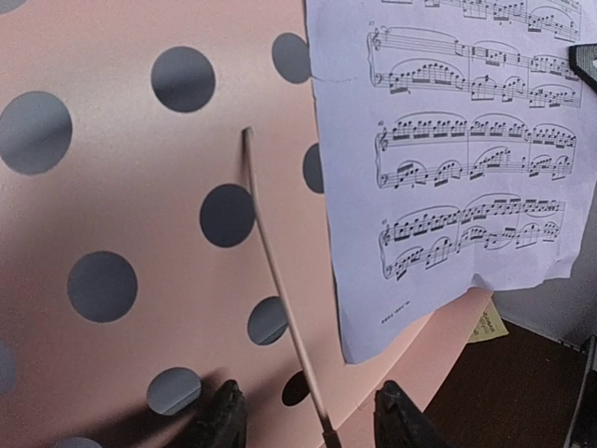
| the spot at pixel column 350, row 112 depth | 120 millimetres |
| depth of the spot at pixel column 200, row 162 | 84 millimetres |
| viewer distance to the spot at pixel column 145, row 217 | 76 millimetres |
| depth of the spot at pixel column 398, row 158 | 137 millimetres |
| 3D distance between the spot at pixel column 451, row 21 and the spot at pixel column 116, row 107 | 148 millimetres |
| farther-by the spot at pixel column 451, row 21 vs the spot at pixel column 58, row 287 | 57 millimetres |
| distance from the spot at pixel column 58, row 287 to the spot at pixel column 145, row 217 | 30 millimetres |
